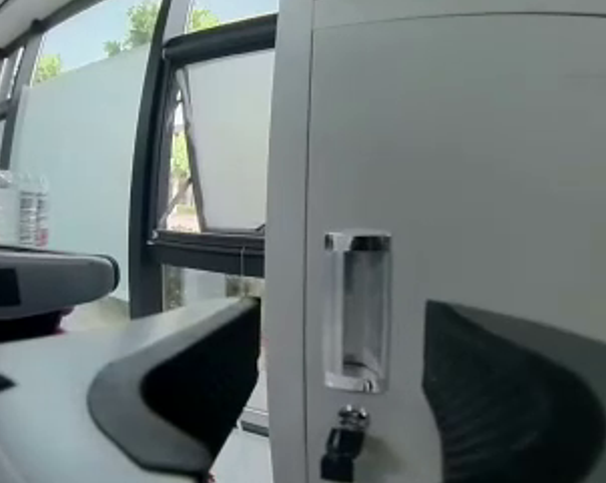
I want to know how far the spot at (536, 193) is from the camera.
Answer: 14.7 cm
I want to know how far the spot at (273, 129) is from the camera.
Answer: 20.2 cm
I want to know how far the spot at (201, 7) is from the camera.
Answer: 114.2 cm
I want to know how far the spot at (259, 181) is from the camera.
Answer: 115.2 cm
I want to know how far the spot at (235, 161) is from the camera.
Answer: 118.4 cm
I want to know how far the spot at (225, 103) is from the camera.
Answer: 115.7 cm
